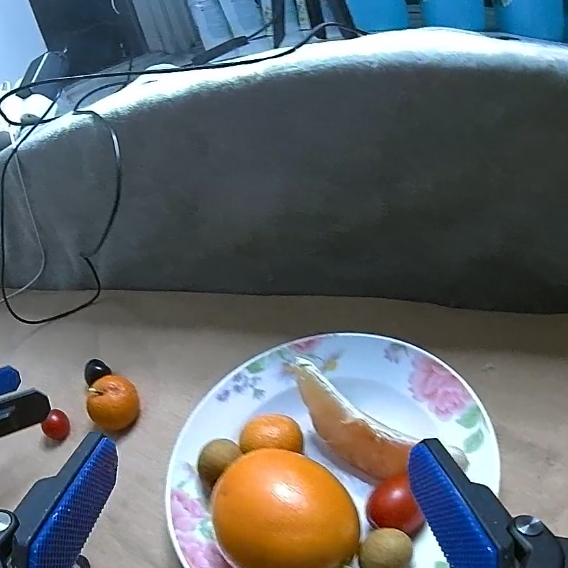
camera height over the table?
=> 8.6 inches
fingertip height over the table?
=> 4.1 inches
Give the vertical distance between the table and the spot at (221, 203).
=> 3.6 inches
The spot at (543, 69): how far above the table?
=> 7.0 inches
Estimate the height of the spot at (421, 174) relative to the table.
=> 4.2 inches
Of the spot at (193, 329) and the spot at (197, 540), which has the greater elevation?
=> the spot at (197, 540)
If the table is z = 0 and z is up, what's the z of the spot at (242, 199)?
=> 3.7 inches
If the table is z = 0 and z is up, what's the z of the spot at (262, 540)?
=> 2.3 inches
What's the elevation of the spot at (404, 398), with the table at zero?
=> 0.6 inches
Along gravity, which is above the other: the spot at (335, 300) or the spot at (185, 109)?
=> the spot at (185, 109)
